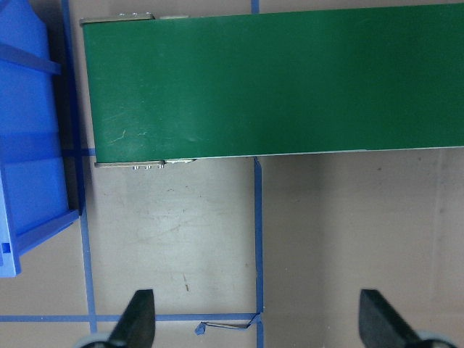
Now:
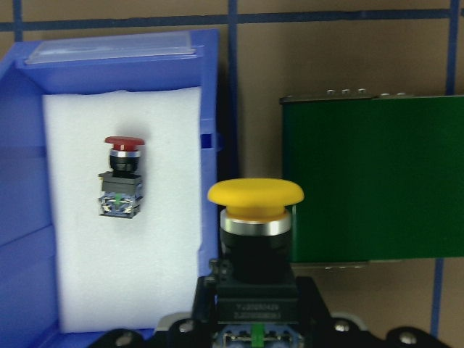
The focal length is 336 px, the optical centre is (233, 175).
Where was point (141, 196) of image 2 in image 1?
out of view
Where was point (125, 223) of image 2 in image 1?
out of view
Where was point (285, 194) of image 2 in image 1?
out of view
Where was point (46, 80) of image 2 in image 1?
out of view
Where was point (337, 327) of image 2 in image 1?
on the gripper
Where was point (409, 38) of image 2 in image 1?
out of view
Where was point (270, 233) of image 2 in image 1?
out of view
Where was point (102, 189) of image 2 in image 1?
out of view
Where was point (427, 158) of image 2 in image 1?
[207, 70]
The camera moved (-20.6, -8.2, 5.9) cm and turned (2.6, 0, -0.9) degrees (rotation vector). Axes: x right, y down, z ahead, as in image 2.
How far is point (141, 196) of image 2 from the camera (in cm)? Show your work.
Same point in image 1: out of view, so can't triangulate
Depth by eye ≈ 34.6 cm
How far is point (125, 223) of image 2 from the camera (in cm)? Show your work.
Same point in image 1: out of view, so can't triangulate
Depth by eye ≈ 35.8 cm
